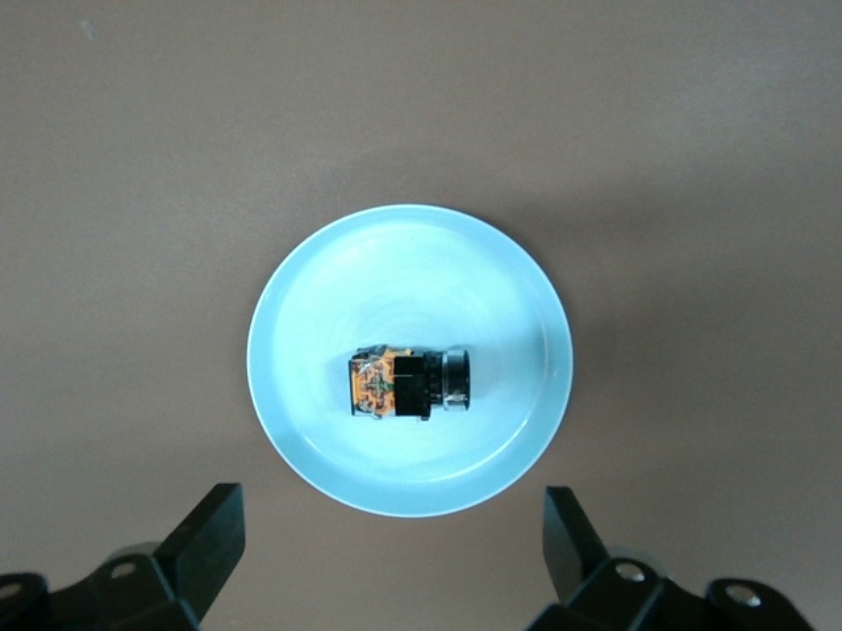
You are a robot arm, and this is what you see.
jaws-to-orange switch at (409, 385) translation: 2 mm to the right, 17 mm up, 115 mm forward.
